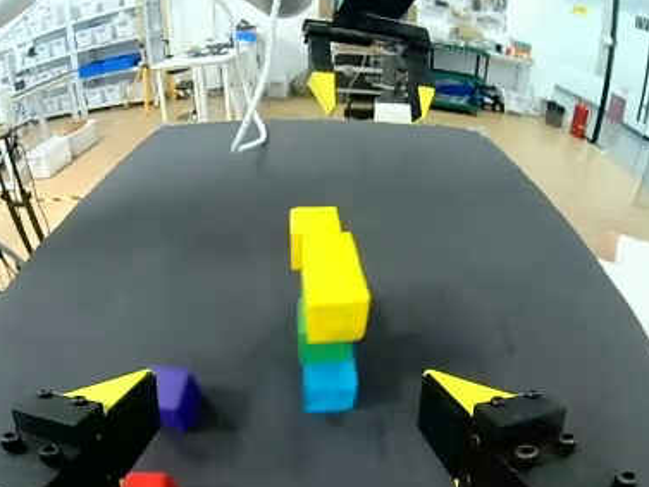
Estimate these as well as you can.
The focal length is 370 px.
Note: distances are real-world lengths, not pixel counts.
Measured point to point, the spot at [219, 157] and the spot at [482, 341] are 17.8 inches apart.
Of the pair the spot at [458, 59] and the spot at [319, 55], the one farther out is the spot at [458, 59].
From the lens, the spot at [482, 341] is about 10.3 inches away.
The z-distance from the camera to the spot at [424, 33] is 13.0 inches.
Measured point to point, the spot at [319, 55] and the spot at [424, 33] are 4.8 inches apart.
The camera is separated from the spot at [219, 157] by 21.3 inches.
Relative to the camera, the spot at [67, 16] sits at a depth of 122.8 inches.
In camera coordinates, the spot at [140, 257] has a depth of 13.3 inches.
